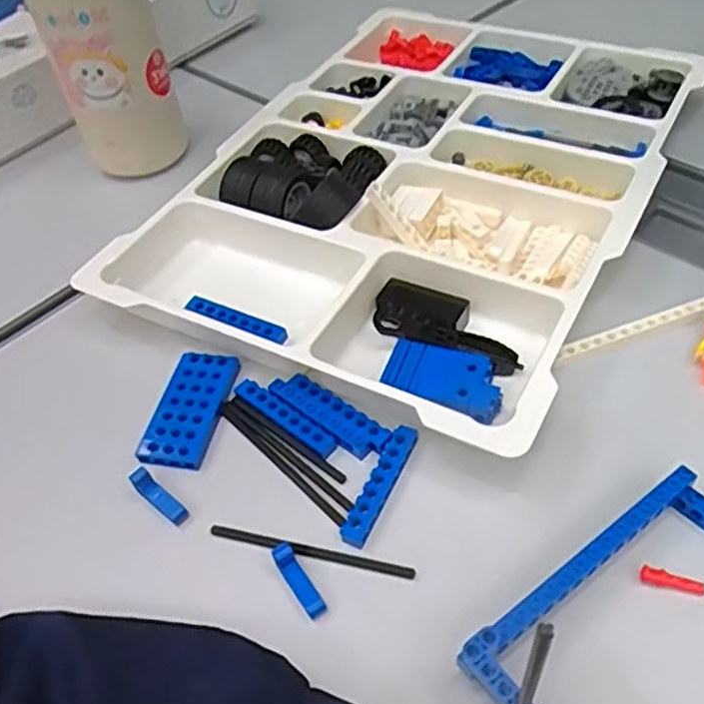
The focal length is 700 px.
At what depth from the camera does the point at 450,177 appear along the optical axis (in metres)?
0.452

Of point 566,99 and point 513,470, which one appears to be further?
point 566,99

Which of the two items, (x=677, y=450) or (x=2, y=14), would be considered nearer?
(x=677, y=450)

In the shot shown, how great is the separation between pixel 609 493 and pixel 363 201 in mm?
217

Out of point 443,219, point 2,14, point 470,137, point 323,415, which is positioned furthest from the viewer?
point 2,14

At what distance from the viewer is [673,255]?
1.381ft

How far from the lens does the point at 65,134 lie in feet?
1.846

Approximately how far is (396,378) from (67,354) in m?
0.220

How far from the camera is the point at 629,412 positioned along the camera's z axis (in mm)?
342

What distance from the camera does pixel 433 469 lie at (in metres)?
0.332

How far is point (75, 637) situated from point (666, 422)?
0.273m

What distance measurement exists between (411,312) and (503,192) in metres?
0.120

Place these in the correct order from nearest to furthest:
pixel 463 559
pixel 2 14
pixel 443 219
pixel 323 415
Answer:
pixel 463 559
pixel 323 415
pixel 443 219
pixel 2 14

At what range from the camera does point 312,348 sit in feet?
1.156

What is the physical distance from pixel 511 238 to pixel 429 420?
15.4 cm

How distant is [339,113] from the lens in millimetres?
521

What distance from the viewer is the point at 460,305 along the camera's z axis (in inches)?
14.97

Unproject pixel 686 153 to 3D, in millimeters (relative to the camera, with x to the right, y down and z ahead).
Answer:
(226, -134, 478)

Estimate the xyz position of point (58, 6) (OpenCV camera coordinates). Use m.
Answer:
(-0.171, -0.201, 0.415)

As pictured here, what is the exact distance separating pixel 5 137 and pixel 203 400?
0.320 meters

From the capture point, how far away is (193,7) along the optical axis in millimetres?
617

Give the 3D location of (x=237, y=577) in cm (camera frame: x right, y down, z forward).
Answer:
(-4.9, 9.7, 30.1)

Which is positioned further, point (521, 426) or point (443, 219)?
point (443, 219)
